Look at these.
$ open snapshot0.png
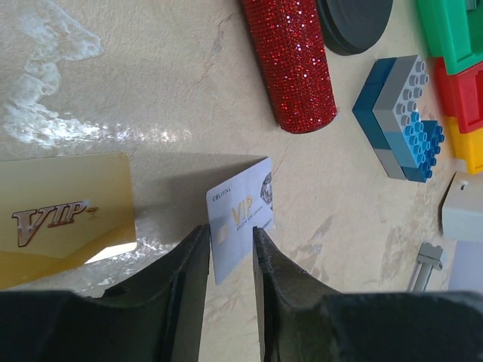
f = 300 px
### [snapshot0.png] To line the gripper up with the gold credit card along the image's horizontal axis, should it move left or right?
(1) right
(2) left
2

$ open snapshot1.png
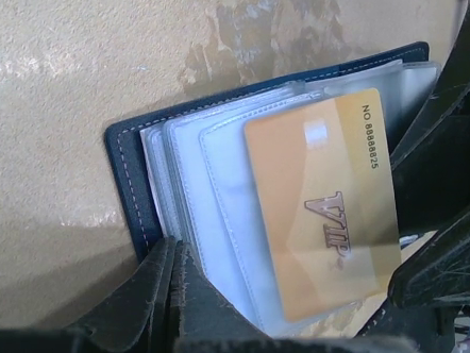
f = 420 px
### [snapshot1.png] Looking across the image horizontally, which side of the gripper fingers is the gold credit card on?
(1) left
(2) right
2

